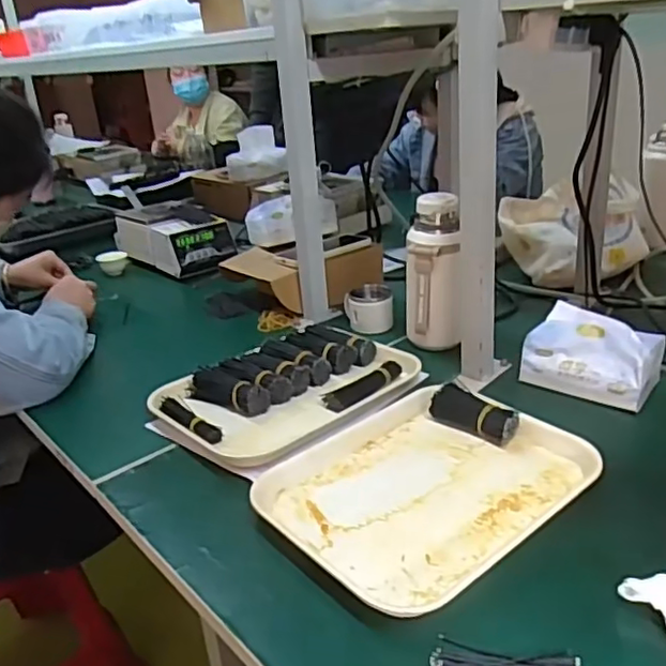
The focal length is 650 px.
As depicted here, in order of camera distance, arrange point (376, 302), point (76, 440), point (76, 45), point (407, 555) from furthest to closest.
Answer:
point (76, 45)
point (376, 302)
point (76, 440)
point (407, 555)

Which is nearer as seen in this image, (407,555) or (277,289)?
(407,555)

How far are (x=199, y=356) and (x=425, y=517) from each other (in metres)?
0.57

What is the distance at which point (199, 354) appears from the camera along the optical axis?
1.07 metres

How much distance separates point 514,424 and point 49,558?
0.84 metres

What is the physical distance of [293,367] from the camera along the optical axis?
0.82m

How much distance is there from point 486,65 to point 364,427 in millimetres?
410

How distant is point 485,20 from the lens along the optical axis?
0.66m

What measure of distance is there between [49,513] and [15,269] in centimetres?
42.9

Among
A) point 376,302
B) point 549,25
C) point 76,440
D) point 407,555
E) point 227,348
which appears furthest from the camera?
point 227,348

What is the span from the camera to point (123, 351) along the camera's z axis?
1.05m

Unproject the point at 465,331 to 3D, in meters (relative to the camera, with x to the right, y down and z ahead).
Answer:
(0.166, -0.002, 0.815)

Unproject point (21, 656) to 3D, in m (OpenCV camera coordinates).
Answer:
(-0.732, 0.763, 1.527)

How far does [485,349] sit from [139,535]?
0.45 meters

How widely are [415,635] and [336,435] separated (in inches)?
10.53

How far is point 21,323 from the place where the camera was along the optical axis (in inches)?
33.72

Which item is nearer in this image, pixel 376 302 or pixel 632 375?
pixel 632 375

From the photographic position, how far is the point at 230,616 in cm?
51.2

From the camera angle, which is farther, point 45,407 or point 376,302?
point 376,302

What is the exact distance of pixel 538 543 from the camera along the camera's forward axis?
21.44 inches

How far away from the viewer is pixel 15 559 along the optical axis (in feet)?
3.46

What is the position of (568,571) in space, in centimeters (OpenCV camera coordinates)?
(18.8, 19.1, 51.9)

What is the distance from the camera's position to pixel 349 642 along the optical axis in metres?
0.49
